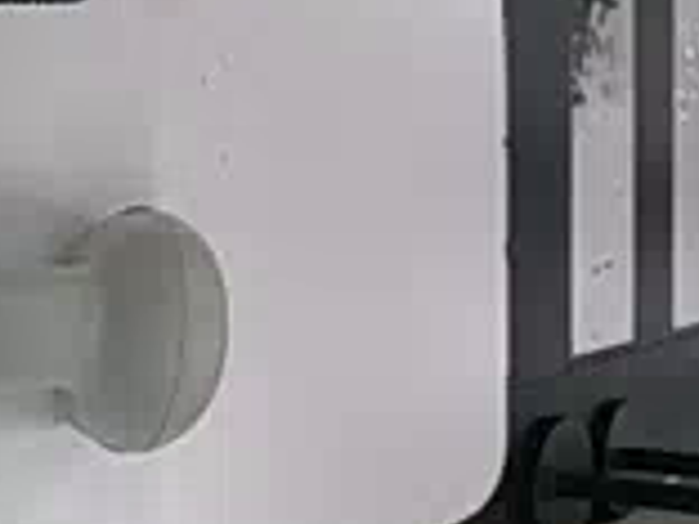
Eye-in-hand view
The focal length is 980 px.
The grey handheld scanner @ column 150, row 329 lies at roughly 259 millimeters from the camera.
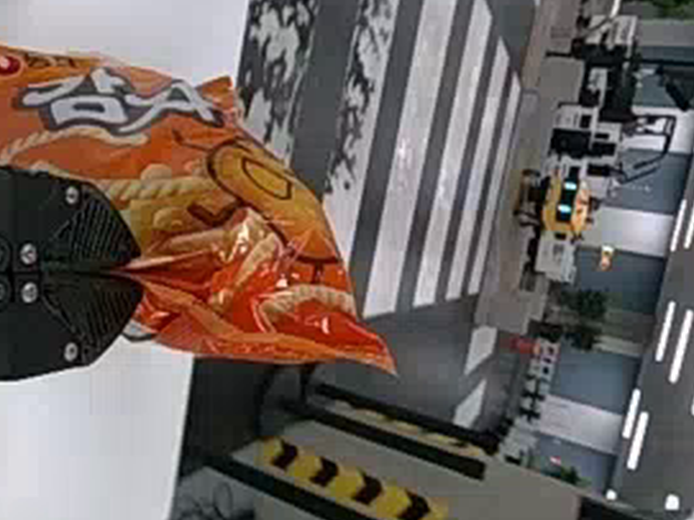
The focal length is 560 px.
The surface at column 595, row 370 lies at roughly 12406 millimeters from the camera.
